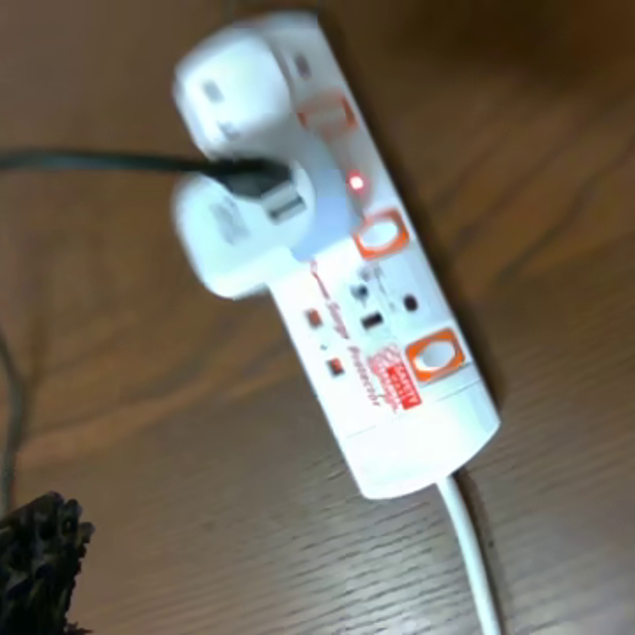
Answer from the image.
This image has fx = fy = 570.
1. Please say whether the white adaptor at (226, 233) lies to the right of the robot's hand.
no
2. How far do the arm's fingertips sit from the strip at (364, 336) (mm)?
146 mm
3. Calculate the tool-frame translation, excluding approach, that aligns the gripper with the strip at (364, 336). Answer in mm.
right: 9 mm and down: 36 mm
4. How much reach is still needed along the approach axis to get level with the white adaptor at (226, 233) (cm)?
13.5 cm
